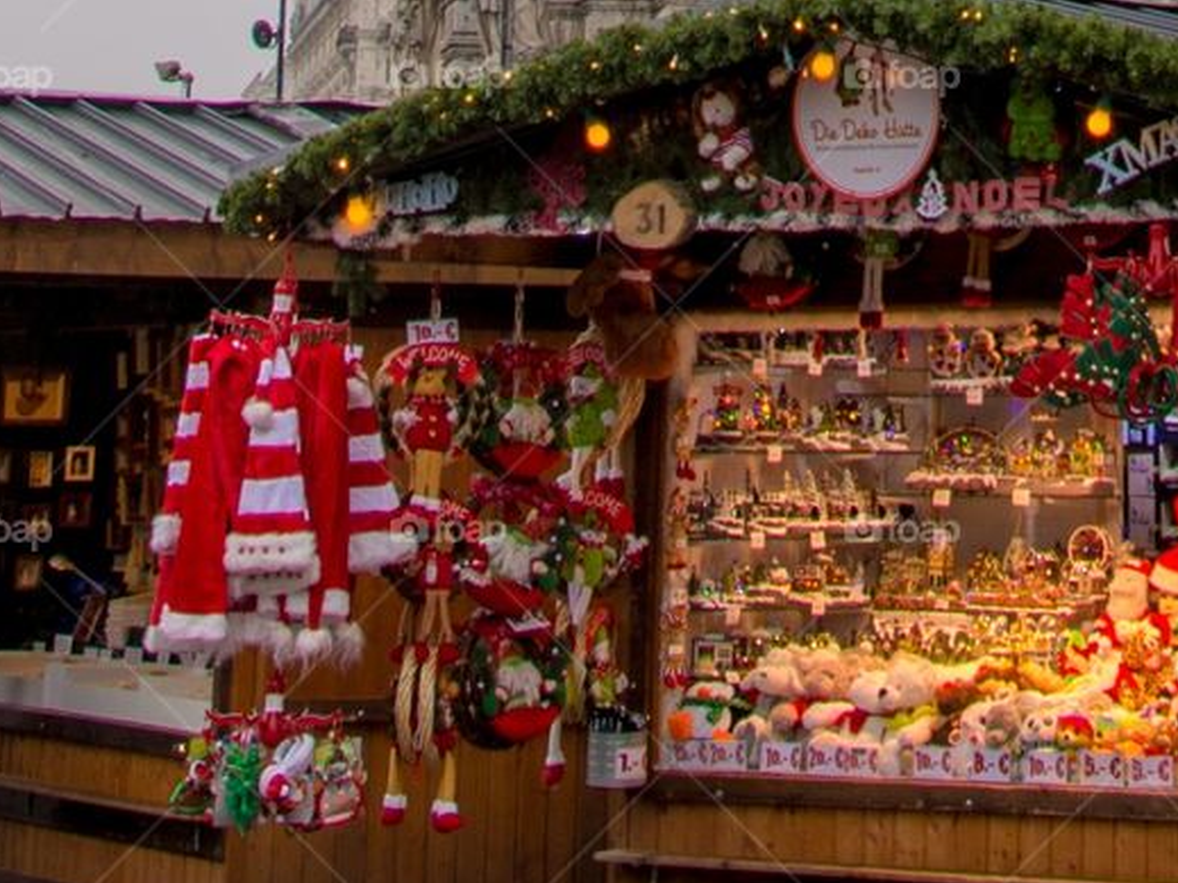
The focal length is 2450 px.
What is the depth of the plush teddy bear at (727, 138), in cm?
836.7
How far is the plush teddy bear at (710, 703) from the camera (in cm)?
955.5
